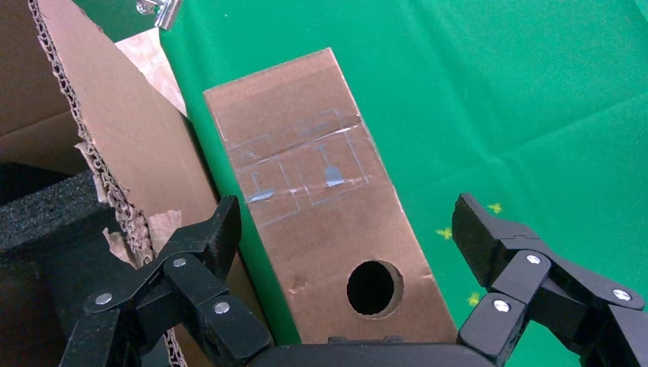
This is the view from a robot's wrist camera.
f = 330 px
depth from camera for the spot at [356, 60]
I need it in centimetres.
36.6 centimetres

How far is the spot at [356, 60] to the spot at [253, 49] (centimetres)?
11.3 centimetres

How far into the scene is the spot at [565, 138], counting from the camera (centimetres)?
38.1 centimetres

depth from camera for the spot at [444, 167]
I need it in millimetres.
367 millimetres

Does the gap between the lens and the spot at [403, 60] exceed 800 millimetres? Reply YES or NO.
NO

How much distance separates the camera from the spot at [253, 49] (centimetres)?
35.7 centimetres

